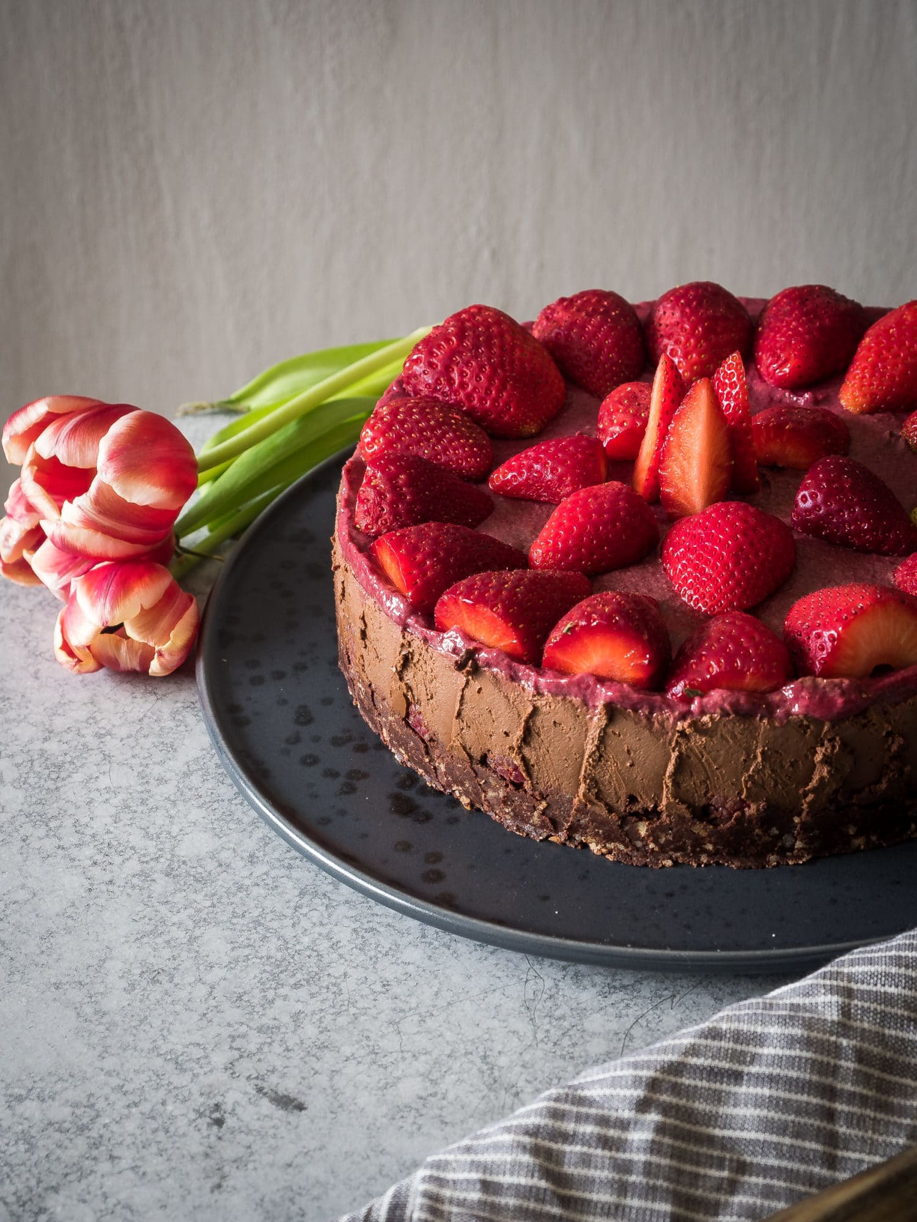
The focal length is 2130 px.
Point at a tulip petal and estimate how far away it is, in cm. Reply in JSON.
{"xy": [148, 460], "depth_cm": 58.4}
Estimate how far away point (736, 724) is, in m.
0.511
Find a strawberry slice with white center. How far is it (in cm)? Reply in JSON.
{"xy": [510, 608], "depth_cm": 52.2}
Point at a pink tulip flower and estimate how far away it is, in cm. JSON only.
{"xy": [126, 619], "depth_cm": 58.8}
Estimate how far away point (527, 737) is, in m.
0.527
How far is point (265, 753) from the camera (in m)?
0.566
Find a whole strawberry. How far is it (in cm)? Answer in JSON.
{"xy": [488, 371], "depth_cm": 59.9}
